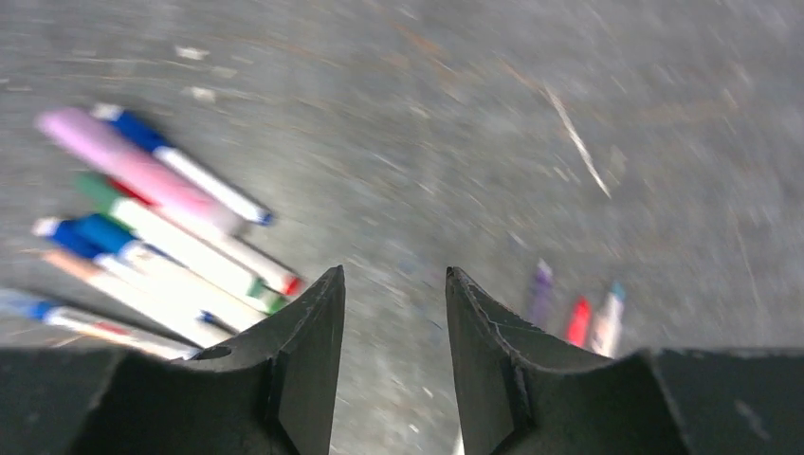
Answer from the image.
Operator: Robot, how far forward along the tool axis is the pink pen at pixel (x=68, y=125) from your fingertips in inches? Format: JSON
Robot: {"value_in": 4.1}
Operator: Which is nearer the gripper, the blue cap at pixel (x=99, y=229) or the purple pen at pixel (x=542, y=279)? Format: JSON
Robot: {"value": "purple pen"}
Operator: Sideways adjustment for the pink pen at pixel (x=68, y=125) in inches? Format: JSON Positive means right.
Robot: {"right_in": -7.1}
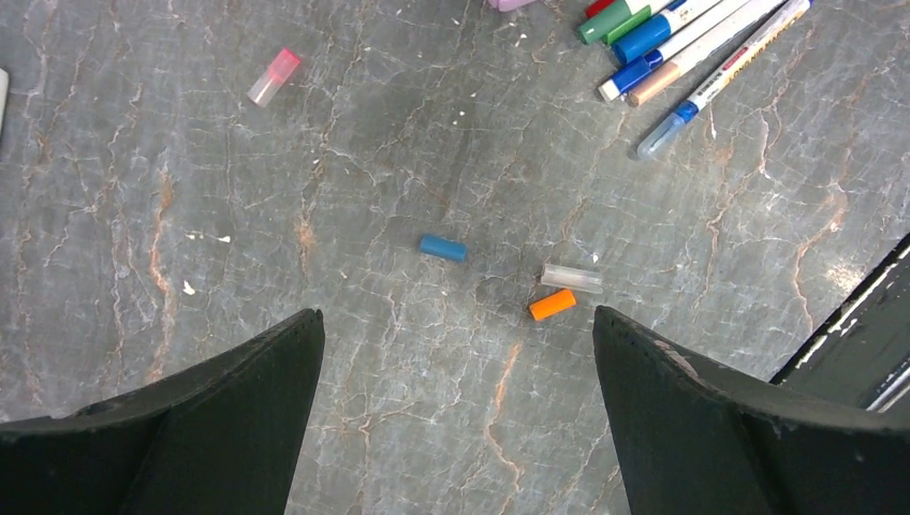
Operator: Robot, how far forward along the tool axis is the orange cap at pixel (x=557, y=303) from your fingertips in inches? Format: JSON
Robot: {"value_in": 3.9}
Operator: Sideways adjustment for the pen at pixel (x=664, y=138) in inches? Format: JSON Use signs: + is right.
Robot: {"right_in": 5.1}
